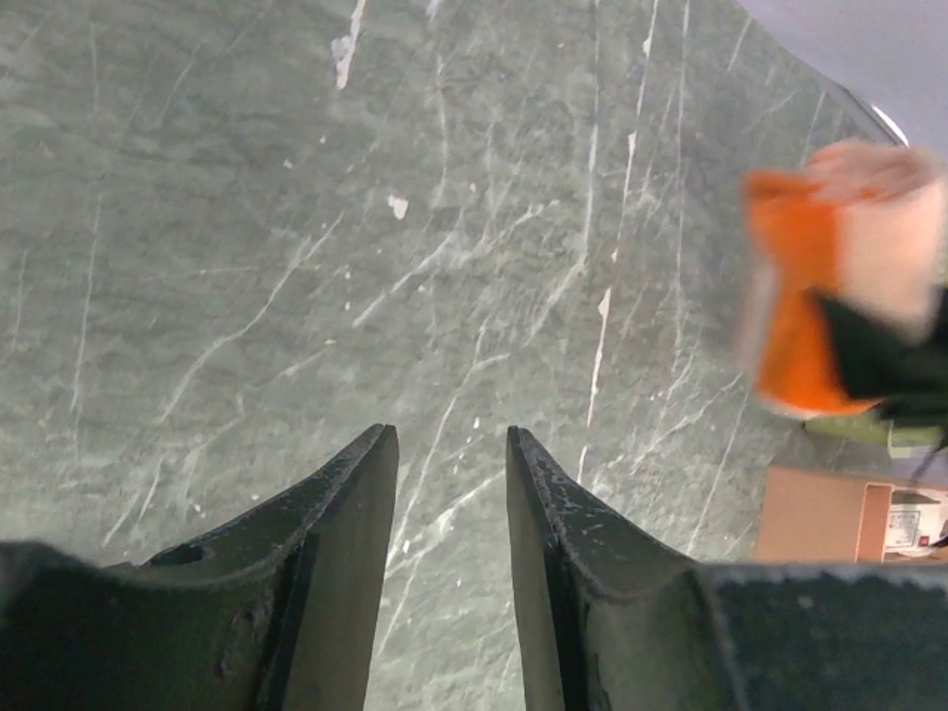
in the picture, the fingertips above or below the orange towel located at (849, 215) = below
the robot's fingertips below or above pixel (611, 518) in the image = above
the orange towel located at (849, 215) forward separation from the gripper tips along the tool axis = 20.5 cm
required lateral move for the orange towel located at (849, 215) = right
